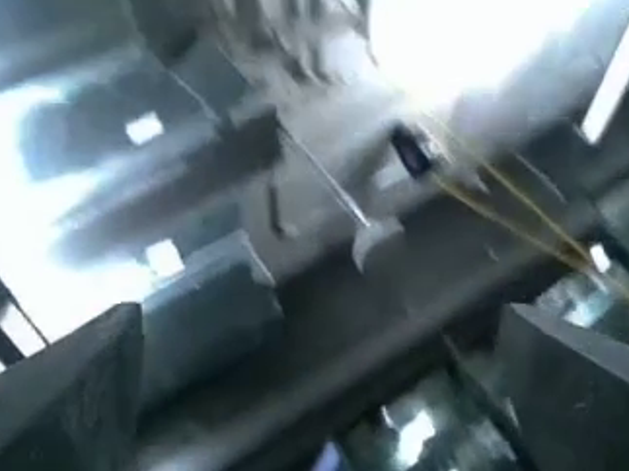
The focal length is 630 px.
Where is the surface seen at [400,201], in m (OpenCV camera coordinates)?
(0.552, -0.227, 4.178)

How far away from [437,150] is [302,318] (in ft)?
4.259

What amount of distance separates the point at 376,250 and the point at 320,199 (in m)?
0.909

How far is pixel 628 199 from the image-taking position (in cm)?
458.7

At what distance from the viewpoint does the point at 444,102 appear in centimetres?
369.6

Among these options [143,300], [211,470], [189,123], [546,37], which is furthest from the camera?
[546,37]

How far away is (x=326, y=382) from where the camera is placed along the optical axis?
3.675 metres

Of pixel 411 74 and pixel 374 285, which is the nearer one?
pixel 411 74

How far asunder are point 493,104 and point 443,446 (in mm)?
2096

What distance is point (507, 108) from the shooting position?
4.084 m

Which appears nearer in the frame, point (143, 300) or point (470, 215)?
point (143, 300)

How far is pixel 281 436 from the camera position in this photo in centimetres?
356.5

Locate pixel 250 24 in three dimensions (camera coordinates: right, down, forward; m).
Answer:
(-0.233, -0.757, 2.225)

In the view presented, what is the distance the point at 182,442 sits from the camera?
3.486m

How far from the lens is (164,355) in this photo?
3.203 metres

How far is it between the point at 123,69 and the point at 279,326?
7.514ft

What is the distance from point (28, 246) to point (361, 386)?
216.8cm

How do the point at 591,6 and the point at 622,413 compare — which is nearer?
the point at 622,413

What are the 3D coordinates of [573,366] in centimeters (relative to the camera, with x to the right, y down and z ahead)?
(3.5, 1.8, 8.7)

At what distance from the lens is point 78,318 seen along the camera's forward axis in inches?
101.63

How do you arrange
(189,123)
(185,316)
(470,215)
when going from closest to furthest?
(189,123) → (185,316) → (470,215)

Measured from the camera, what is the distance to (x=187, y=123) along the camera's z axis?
2112mm

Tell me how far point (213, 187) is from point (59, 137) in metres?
0.731
